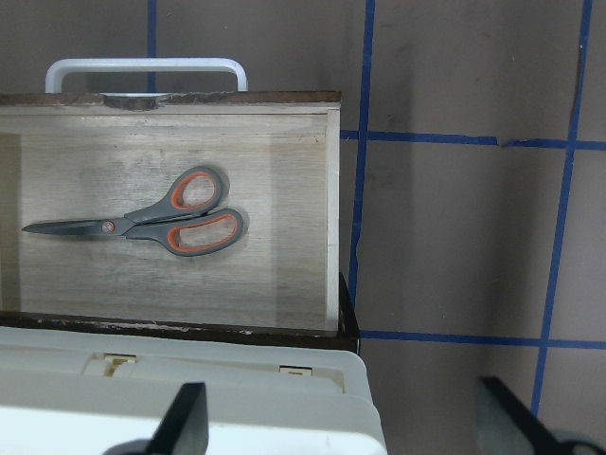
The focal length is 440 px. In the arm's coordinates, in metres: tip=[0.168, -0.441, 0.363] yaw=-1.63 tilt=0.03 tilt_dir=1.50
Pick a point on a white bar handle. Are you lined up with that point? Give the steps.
White bar handle: pixel (60, 68)
Spot straight below the gripper: (328, 276)
Gap right in the image ≈ -0.257 m
Gap up in the image ≈ 0.192 m
Image right, in the arm's axes = (cos(yaw), sin(yaw)) = (cos(-1.63), sin(-1.63)) = (-0.059, -0.998)
Image up, in the arm's axes = (-sin(yaw), cos(yaw)) = (0.998, -0.059)
Move = gap right * image right + gap up * image up = -0.257 * (-0.059, -0.998) + 0.192 * (0.998, -0.059) = (0.207, 0.245) m
Goal = tip + move = (0.168, -0.441) + (0.207, 0.245) = (0.375, -0.196) m
Distance to move = sqrt(0.207^2 + 0.245^2) = 0.321 m
Lined up (within 0.02 m)? 0.321 >= 0.02, so no
